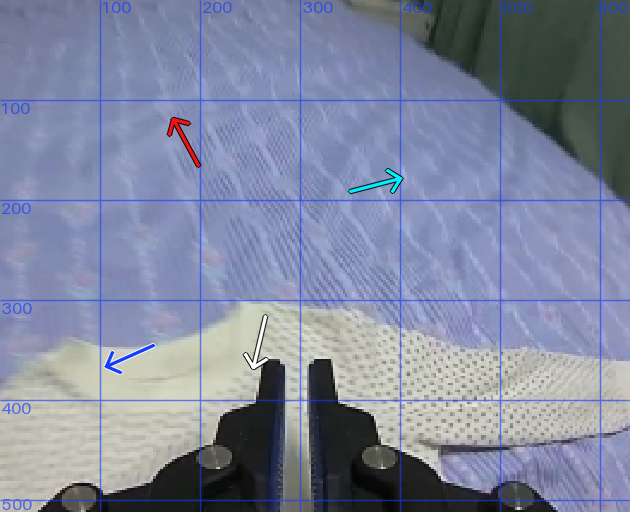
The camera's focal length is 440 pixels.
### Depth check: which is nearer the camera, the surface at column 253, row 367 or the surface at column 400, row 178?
The surface at column 253, row 367

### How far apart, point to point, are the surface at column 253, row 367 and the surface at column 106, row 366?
About 10.0 cm

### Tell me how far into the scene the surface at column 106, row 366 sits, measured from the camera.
About 26.0 cm

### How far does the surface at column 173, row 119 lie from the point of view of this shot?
About 48.5 cm

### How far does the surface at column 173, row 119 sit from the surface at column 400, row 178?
About 27.8 cm

